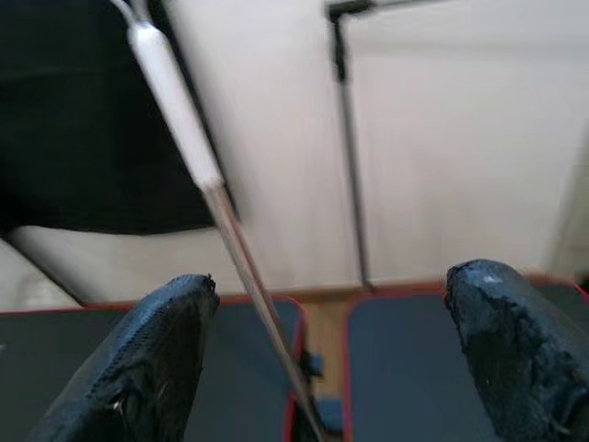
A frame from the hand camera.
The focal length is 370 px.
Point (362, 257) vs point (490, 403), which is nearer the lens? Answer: point (490, 403)
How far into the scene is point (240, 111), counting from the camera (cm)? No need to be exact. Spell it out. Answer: seventy-eight centimetres
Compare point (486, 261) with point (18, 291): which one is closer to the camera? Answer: point (486, 261)
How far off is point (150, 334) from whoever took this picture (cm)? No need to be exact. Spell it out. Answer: seven centimetres
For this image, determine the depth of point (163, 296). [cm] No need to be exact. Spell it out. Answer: nine centimetres
